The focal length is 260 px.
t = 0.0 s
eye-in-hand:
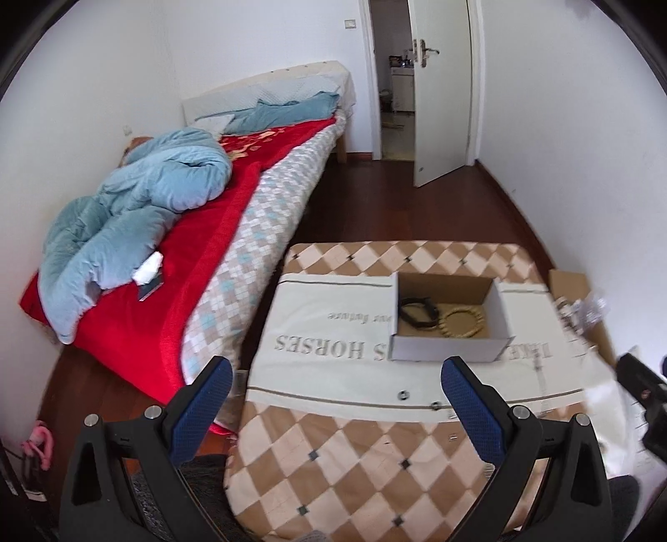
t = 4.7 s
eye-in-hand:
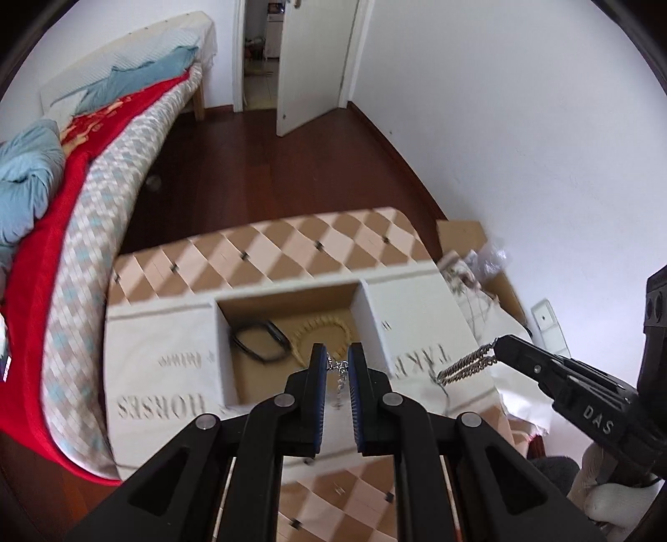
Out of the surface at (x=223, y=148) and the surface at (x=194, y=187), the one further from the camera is the surface at (x=223, y=148).
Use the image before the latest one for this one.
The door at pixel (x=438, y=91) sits 1.2 m from the camera.
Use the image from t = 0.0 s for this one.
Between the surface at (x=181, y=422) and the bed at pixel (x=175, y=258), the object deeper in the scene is the bed at pixel (x=175, y=258).
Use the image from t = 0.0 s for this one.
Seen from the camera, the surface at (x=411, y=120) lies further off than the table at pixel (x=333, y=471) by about 3.1 m.
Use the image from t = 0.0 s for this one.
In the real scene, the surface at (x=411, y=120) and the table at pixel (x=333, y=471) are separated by 4.3 m, point to point.
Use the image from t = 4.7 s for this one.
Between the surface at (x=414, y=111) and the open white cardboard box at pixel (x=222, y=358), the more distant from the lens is the surface at (x=414, y=111).
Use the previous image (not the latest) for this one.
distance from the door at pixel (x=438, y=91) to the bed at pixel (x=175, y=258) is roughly 1.8 m
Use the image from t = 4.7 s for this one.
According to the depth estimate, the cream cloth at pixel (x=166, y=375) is 0.3 m from the camera.
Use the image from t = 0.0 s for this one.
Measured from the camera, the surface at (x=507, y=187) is 1.4 m away.
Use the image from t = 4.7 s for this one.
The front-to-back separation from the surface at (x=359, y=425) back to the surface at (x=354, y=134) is 1.5 m.
